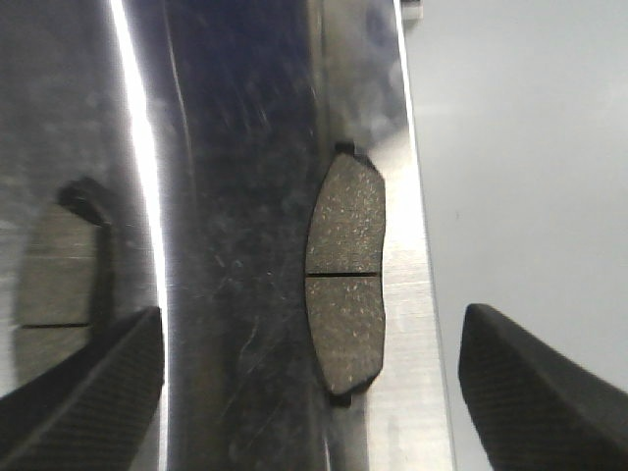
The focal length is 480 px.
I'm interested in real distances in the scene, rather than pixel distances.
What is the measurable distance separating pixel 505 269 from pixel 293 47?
2.607ft

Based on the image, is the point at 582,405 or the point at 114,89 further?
the point at 114,89

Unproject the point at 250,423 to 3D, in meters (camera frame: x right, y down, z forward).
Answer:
(-0.027, 0.088, 0.211)

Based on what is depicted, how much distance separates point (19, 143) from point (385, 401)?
20.2 cm

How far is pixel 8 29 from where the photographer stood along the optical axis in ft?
0.755

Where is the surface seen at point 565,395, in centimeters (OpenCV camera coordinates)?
(3.8, 2.7, 7.4)

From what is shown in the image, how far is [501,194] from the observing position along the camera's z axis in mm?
921

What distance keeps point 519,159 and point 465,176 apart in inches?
4.15

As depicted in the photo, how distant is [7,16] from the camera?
23.1cm

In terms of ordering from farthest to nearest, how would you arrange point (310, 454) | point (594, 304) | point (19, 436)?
1. point (594, 304)
2. point (310, 454)
3. point (19, 436)

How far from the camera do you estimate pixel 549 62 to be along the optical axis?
0.925m

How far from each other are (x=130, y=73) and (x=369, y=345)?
164 mm

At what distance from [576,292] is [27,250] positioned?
0.922m

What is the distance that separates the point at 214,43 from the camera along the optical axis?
0.748 feet

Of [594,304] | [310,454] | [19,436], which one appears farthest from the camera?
[594,304]

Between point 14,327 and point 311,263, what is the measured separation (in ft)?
0.430

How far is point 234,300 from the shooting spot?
0.216 m

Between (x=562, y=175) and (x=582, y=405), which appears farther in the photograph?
(x=562, y=175)

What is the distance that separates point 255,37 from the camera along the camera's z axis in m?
0.228

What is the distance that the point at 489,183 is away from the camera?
3.026ft

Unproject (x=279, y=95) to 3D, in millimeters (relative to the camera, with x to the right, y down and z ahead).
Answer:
(-16, -58, 225)

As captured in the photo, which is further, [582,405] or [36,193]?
[36,193]

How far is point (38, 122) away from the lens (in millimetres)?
226
